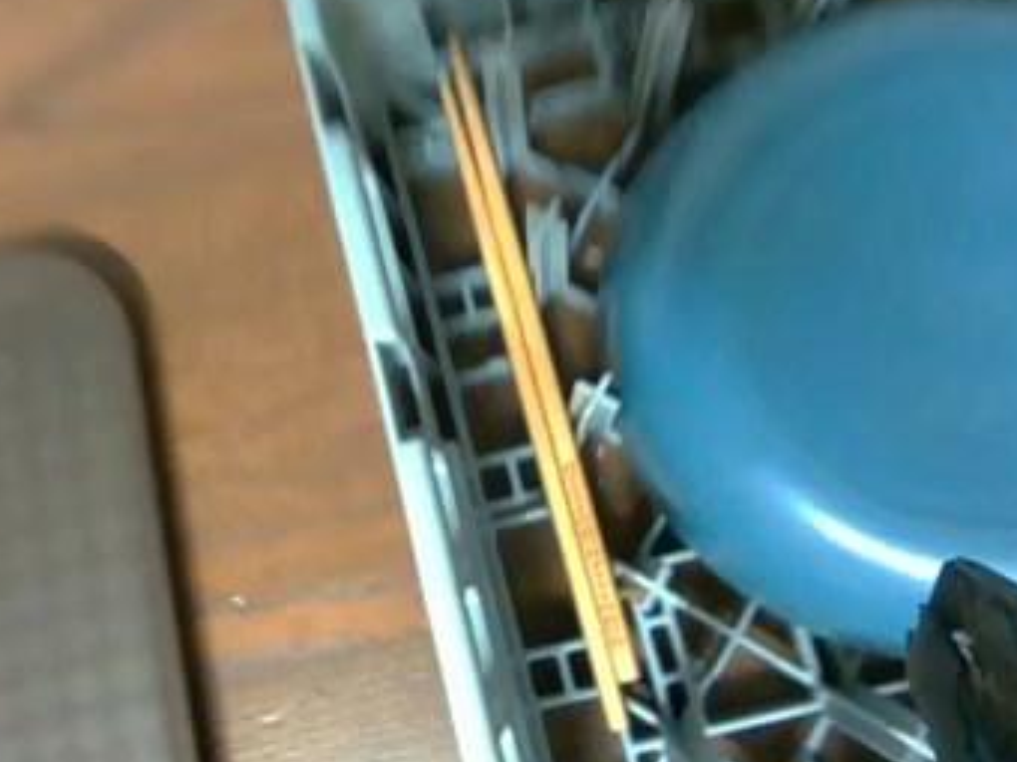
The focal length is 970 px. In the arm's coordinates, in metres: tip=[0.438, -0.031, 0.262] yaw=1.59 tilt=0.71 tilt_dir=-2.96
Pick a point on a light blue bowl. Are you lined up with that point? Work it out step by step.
Light blue bowl: at (979, 291)
Where the gripper would land if lowered straight down: (528, 594)
Gap right in the image ≈ 0.125 m
Gap up in the image ≈ 0.079 m
Image right, in the arm's axes = (cos(yaw), sin(yaw)) = (cos(1.59), sin(1.59)) = (-0.019, 1.000)
Image up, in the arm's axes = (-sin(yaw), cos(yaw)) = (-1.000, -0.019)
Move = gap right × image right + gap up × image up = 0.125 × (-0.019, 1.000) + 0.079 × (-1.000, -0.019) = (-0.081, 0.123) m
Target = tip + move = (0.438, -0.031) + (-0.081, 0.123) = (0.357, 0.092) m
Distance to move = √((-0.081)² + 0.123²) = 0.147 m
Lined up (within 0.02 m)? 0.147 ≥ 0.02, so no
